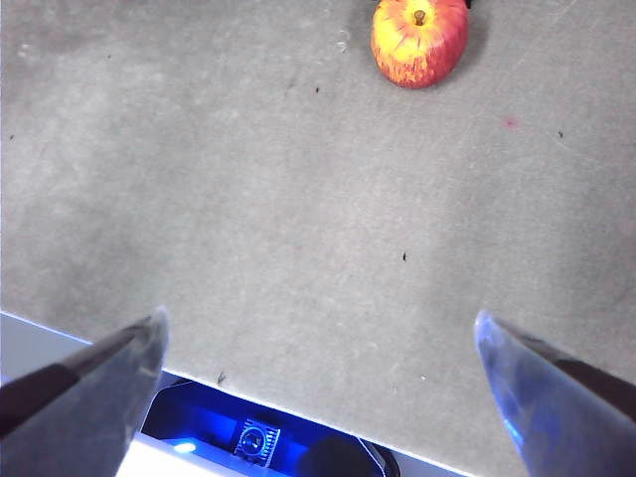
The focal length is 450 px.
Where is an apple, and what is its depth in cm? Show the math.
Position in the image: (418, 35)
Endpoints: (371, 44), (465, 44)
Apparent span = 465 - 371 = 94 px
Real span ≈ 6.8 cm
Distance from the camera = focal length · real span / apparent span = 450 · 6.8 / 94 = 32.6 cm
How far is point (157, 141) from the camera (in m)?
0.400
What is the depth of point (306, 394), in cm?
31.6
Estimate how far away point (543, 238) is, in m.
0.318
